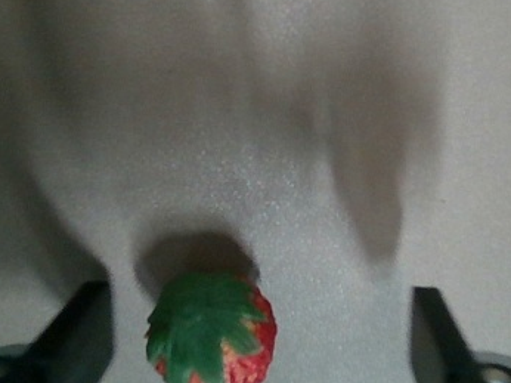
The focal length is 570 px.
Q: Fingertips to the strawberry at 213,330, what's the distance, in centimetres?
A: ~3.8 centimetres
